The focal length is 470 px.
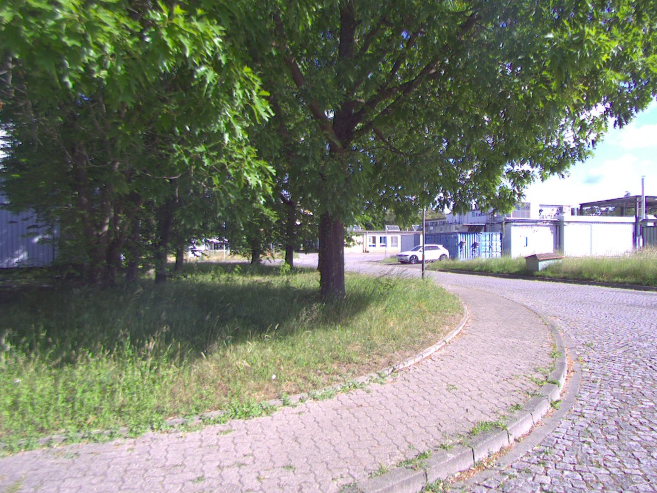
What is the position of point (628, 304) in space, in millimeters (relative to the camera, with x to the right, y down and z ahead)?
(7547, 1408, 11308)

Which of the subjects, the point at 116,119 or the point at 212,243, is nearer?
the point at 116,119

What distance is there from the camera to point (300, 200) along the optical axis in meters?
5.64

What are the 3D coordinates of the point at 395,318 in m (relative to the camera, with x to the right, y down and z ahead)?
(1.14, 1.17, 7.80)

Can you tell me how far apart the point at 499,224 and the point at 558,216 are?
5.85 m

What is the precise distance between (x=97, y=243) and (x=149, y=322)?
5.34 meters

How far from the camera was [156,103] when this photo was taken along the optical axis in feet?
10.6

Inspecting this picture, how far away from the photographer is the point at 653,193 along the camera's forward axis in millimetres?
53297

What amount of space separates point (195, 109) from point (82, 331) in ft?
13.3

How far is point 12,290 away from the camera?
12.1 m

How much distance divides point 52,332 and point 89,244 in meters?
5.91

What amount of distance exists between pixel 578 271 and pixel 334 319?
56.3 ft

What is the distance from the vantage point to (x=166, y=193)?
457cm

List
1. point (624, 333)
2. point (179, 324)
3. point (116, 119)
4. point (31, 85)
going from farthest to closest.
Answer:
point (624, 333) → point (179, 324) → point (116, 119) → point (31, 85)

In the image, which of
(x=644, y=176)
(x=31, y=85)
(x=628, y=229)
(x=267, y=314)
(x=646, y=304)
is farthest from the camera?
(x=644, y=176)

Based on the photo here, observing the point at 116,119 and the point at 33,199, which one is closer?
the point at 116,119

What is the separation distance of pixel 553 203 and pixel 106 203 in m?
51.5

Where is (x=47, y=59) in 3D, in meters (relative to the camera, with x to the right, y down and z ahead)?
(-1.20, -0.77, 2.08)

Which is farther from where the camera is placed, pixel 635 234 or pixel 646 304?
pixel 635 234

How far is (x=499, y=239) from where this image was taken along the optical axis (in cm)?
4257

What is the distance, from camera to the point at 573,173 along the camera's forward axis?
28.8ft

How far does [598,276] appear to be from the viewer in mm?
19277

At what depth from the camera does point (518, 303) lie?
445 inches
